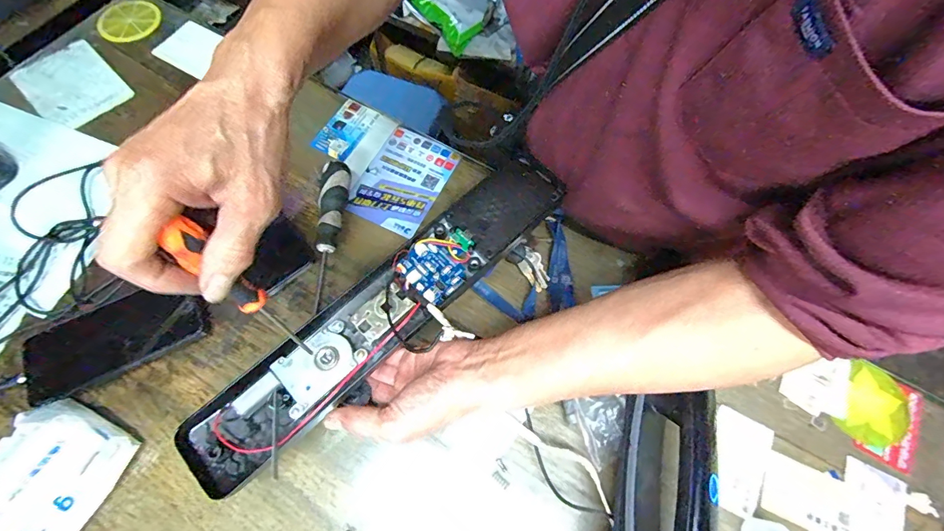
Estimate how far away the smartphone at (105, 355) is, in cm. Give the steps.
Edge pixels: (25, 378), (206, 303)
Physical size across the line of sight ≈ 19.5 cm
Size in pixels = √((206 − 25)² + (378 − 303)²) = 196 px
Focal length ≈ 420 px
Depth = focal length × physical size ÷ size in pixels = 420 × 19.5 ÷ 196 = 41.8 cm
